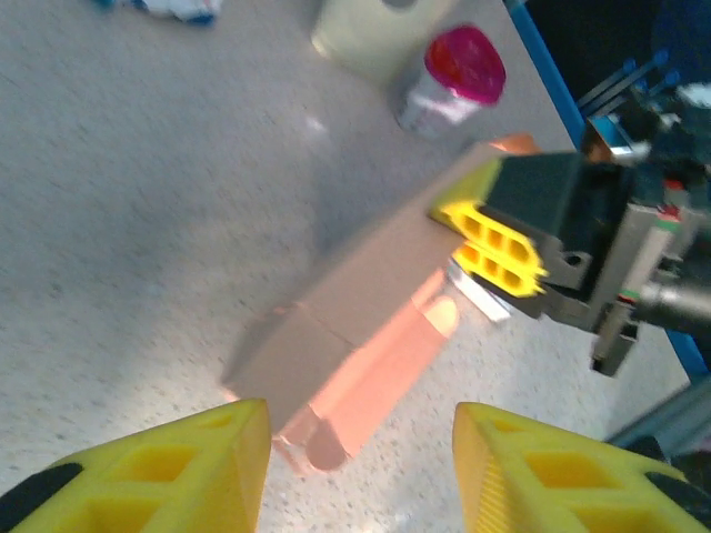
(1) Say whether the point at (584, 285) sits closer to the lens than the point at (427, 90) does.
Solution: yes
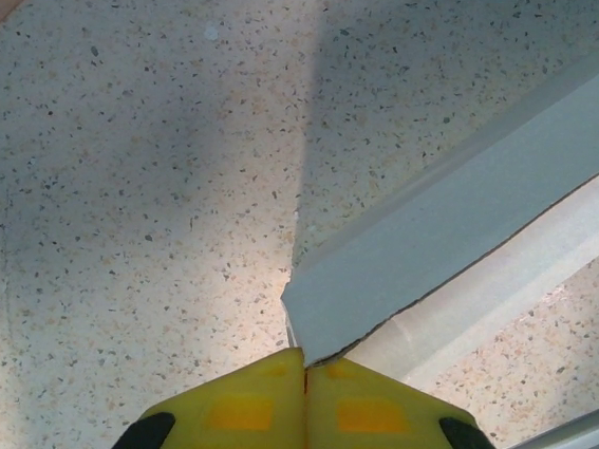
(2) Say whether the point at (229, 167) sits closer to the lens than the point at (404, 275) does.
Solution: no
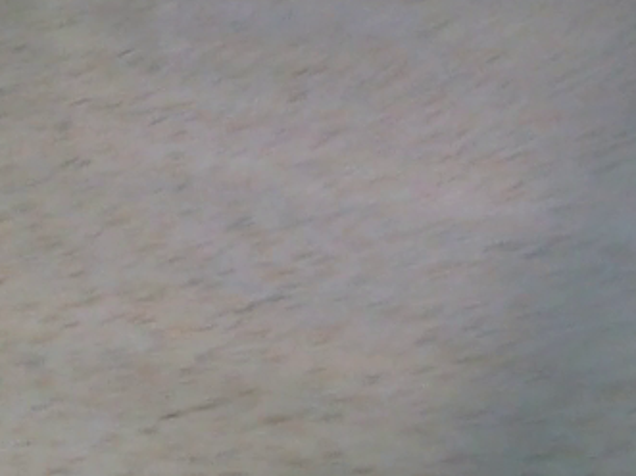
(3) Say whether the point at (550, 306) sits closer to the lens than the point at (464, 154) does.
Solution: yes
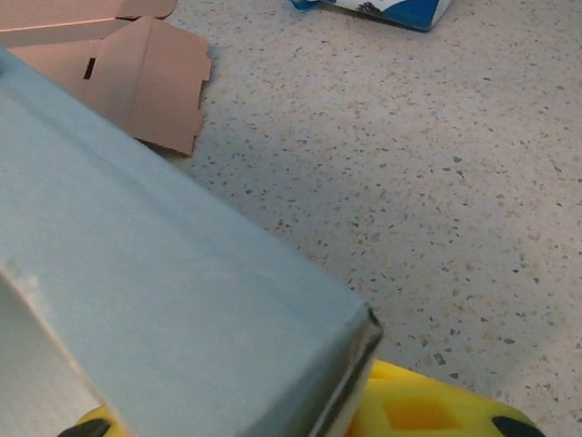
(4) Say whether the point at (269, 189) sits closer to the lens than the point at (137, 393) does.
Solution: no
